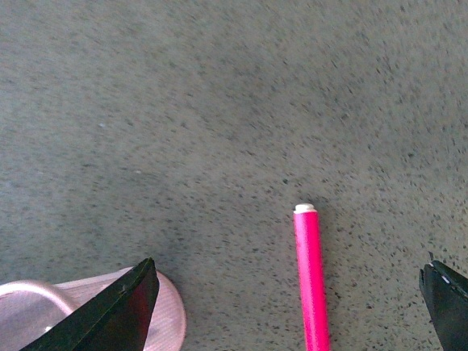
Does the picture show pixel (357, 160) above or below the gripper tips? above
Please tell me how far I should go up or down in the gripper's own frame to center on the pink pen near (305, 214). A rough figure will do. down by 5 cm
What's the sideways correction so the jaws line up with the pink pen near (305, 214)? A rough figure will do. right by 2 cm
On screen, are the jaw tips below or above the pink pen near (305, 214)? below
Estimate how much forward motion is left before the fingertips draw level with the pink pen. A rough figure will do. 11 cm
